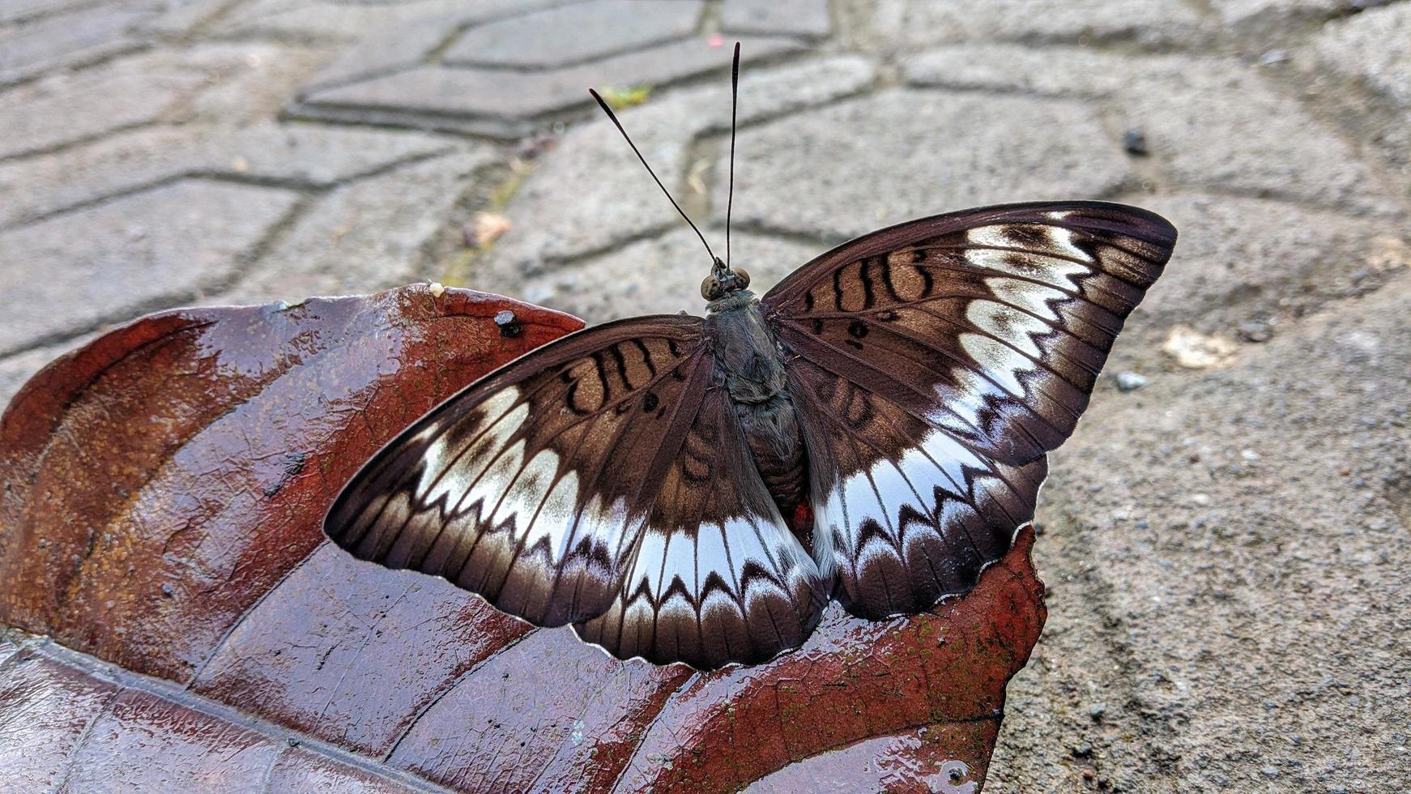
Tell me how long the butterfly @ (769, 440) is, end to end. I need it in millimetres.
About 66 millimetres

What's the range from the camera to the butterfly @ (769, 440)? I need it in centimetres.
About 10.9 centimetres

